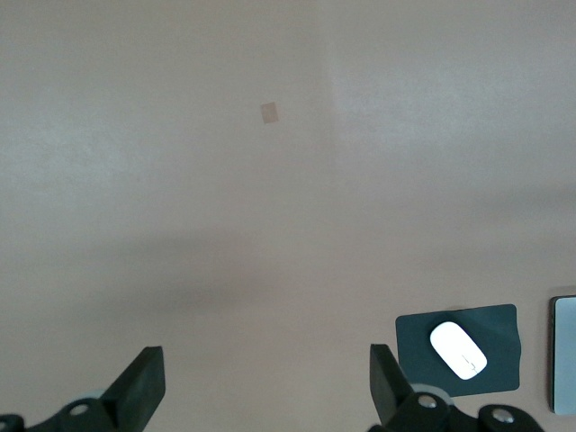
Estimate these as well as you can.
1. how wide the white mouse is in centimeters?
5.7 centimeters
